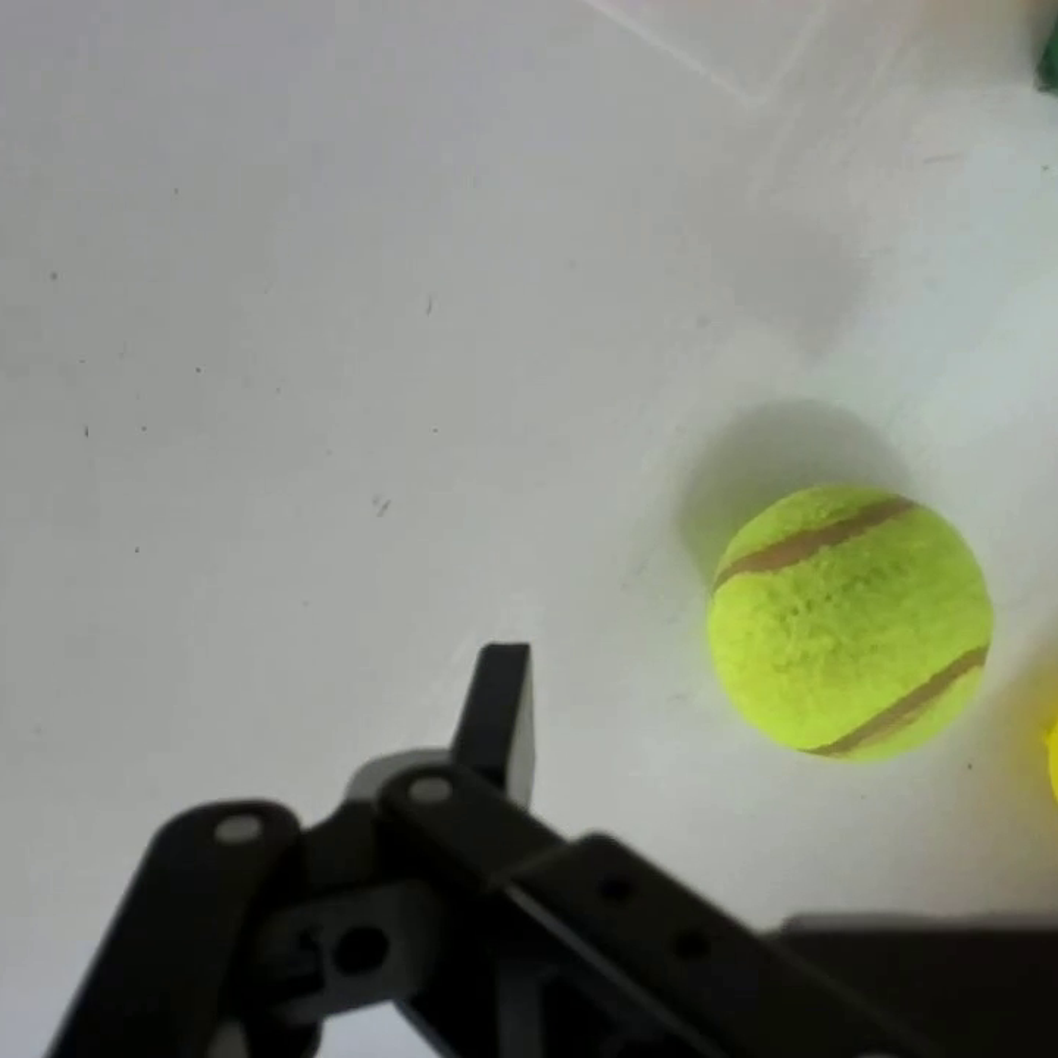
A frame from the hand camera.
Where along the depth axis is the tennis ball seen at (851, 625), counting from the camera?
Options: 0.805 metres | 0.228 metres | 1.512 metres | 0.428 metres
0.228 metres

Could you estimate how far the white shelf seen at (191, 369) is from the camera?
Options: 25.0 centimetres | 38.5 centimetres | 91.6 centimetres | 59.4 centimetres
25.0 centimetres

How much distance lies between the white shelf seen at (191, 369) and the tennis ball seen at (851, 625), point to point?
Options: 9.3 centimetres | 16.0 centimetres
16.0 centimetres

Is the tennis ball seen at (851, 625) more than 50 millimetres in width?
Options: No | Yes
Yes

